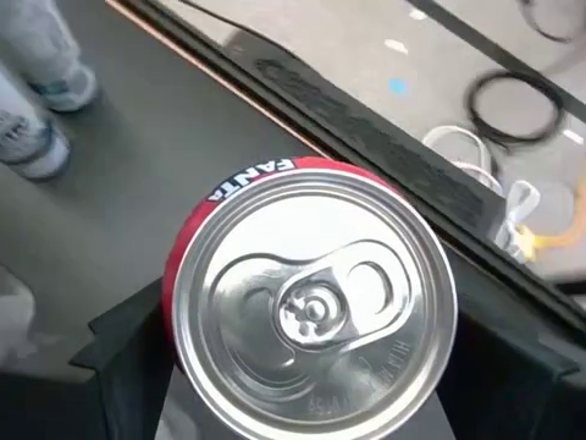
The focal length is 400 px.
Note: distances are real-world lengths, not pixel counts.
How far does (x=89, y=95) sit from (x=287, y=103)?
19.7 centimetres

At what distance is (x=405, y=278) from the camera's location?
0.244 feet

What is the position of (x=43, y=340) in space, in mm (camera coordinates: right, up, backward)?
(-217, -105, -325)

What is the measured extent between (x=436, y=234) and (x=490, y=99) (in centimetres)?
131.3

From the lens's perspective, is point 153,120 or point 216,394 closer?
point 216,394

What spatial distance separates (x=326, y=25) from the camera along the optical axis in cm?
146.5

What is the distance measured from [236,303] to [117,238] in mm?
325

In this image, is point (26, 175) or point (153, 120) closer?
point (26, 175)

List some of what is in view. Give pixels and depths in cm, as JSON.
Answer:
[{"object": "red can", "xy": [307, 293], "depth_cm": 7.0}]

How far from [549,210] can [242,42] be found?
120.6 cm

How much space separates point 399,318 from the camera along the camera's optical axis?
73 mm

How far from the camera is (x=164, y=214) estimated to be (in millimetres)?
368

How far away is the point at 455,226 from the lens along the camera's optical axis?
400 mm

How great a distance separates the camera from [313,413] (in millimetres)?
69

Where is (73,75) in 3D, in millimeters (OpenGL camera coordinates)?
(-195, 129, -336)

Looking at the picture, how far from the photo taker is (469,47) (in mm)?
1531

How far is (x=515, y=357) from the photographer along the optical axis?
2.80 inches

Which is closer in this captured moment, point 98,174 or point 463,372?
point 463,372
